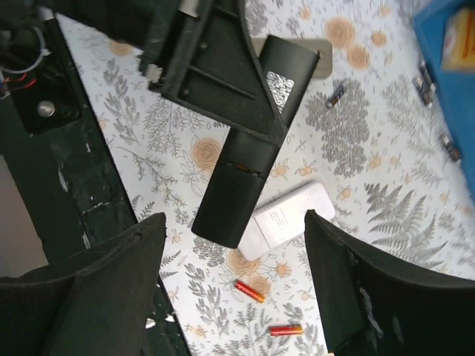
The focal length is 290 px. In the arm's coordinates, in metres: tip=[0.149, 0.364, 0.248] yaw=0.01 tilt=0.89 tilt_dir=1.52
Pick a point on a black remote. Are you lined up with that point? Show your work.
Black remote: at (245, 171)
Where the gripper would land if lowered straight down: (229, 207)
Error right in the image ≈ 0.010 m
Error up in the image ≈ 0.027 m
Image right, in the arm's axes = (cos(yaw), sin(yaw)) = (cos(0.01), sin(0.01)) = (1.000, 0.010)
Image up, in the arm's axes = (-sin(yaw), cos(yaw)) = (-0.010, 1.000)
Move = error right * image right + error up * image up = 0.010 * (1.000, 0.010) + 0.027 * (-0.010, 1.000) = (0.010, 0.027) m
New position = tip + move = (0.149, 0.364) + (0.010, 0.027) = (0.159, 0.391) m
Distance to move = sqrt(0.010^2 + 0.027^2) = 0.029 m
Lined up (within 0.02 m)? 0.029 >= 0.02, so no
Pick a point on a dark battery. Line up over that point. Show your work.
Dark battery: at (335, 93)
Where the gripper would land if lowered straight down: (229, 207)
Error right in the image ≈ 0.144 m
Error up in the image ≈ 0.140 m
Image right, in the arm's axes = (cos(yaw), sin(yaw)) = (cos(0.01), sin(0.01)) = (1.000, 0.010)
Image up, in the arm's axes = (-sin(yaw), cos(yaw)) = (-0.010, 1.000)
Move = error right * image right + error up * image up = 0.144 * (1.000, 0.010) + 0.140 * (-0.010, 1.000) = (0.143, 0.141) m
New position = tip + move = (0.149, 0.364) + (0.143, 0.141) = (0.292, 0.505) m
Distance to move = sqrt(0.143^2 + 0.141^2) = 0.201 m
Already lined up (within 0.02 m)? 0.201 >= 0.02, so no
